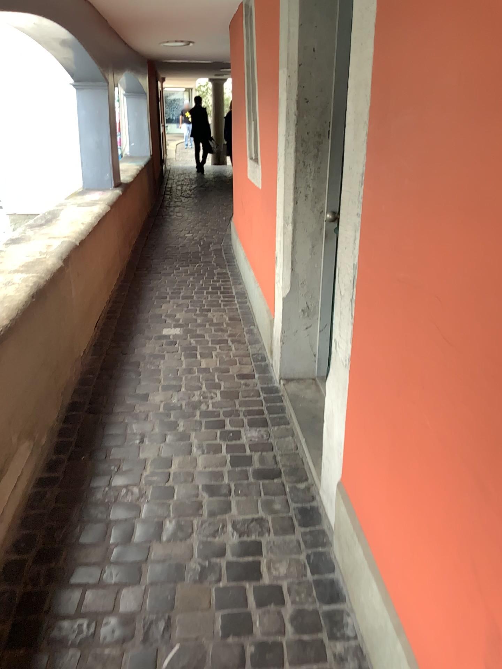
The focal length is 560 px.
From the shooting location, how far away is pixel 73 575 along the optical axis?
168 centimetres

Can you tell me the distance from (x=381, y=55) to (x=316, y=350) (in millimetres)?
1640

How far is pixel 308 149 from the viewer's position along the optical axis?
2.41m

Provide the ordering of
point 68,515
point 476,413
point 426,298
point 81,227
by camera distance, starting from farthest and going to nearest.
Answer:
point 81,227 → point 68,515 → point 426,298 → point 476,413

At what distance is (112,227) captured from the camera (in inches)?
166

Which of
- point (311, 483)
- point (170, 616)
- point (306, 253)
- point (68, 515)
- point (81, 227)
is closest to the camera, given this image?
point (170, 616)

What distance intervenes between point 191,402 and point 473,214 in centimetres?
201

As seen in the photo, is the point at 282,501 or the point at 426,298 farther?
the point at 282,501

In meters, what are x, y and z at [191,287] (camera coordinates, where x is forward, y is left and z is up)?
(4.26, 0.45, 0.30)

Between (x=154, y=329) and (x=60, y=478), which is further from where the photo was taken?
(x=154, y=329)

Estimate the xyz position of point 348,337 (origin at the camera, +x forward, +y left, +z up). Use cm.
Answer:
(164, -29, -3)

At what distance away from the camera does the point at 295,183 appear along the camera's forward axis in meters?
2.44

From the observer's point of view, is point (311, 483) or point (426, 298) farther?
point (311, 483)

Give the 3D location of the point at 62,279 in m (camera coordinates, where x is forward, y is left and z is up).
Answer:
(2.61, 0.88, 0.22)

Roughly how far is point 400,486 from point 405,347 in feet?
1.02

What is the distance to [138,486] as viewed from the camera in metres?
2.07

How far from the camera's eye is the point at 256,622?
1.53 meters

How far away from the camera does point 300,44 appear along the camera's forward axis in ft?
7.33

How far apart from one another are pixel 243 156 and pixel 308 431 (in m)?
2.10

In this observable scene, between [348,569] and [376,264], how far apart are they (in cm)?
90

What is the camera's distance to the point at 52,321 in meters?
2.39

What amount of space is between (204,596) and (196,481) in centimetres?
54

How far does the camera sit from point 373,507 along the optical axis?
140 centimetres
